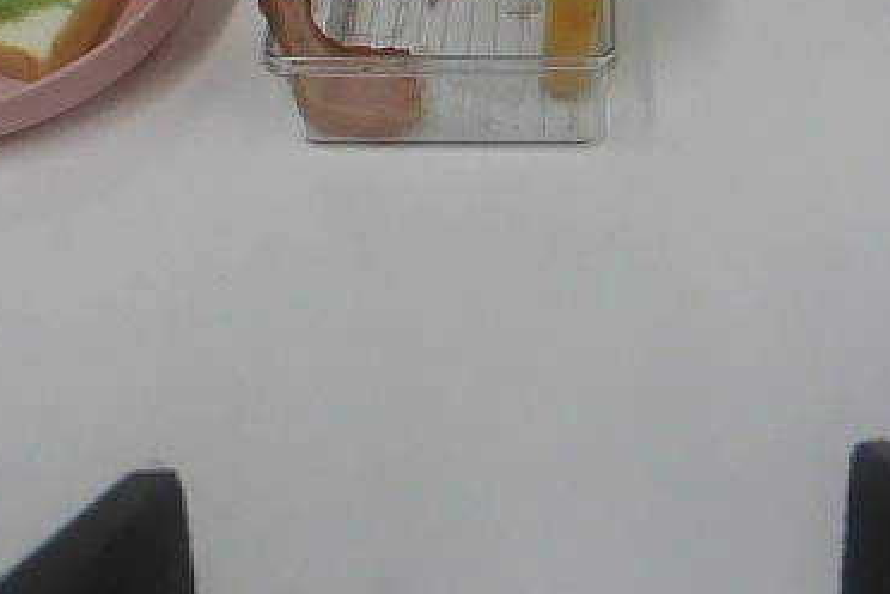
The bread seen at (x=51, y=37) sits 42.1 cm from the gripper's fingertips.
